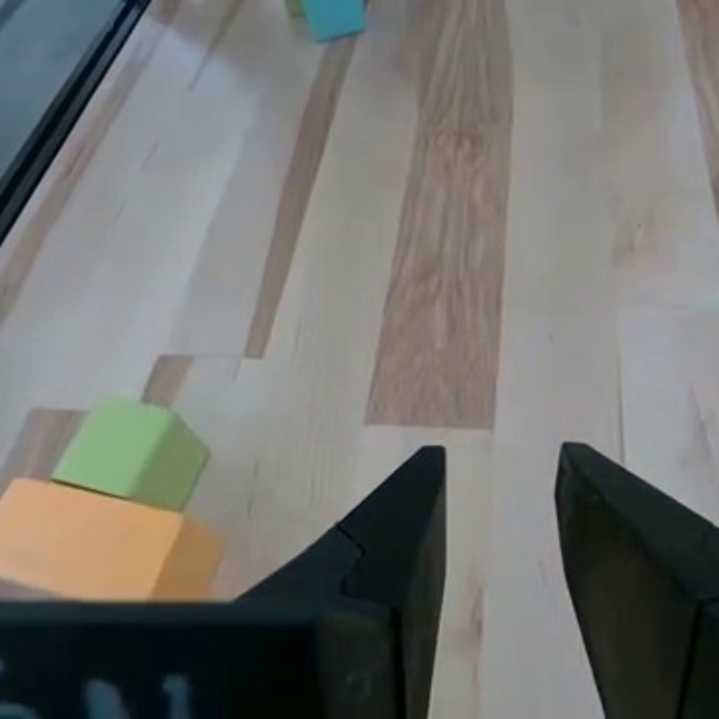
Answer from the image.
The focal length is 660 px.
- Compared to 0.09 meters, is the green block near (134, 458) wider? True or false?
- False.
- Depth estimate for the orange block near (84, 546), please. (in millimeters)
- 184 millimeters.
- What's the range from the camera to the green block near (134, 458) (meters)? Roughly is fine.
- 0.20 meters.
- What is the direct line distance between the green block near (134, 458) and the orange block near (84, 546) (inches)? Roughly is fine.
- 1 inch.
